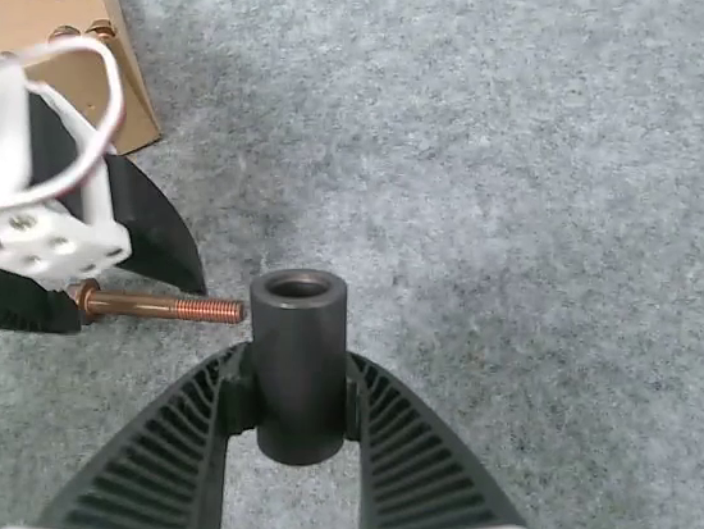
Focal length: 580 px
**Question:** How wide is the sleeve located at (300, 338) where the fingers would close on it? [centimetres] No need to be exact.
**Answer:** 2 centimetres

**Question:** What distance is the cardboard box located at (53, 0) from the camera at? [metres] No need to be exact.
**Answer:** 0.35 metres

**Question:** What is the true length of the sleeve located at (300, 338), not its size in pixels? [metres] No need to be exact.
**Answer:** 0.04 metres

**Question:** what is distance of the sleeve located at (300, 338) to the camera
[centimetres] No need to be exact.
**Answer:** 12 centimetres

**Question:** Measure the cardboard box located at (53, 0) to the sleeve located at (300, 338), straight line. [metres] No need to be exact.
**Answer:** 0.34 metres

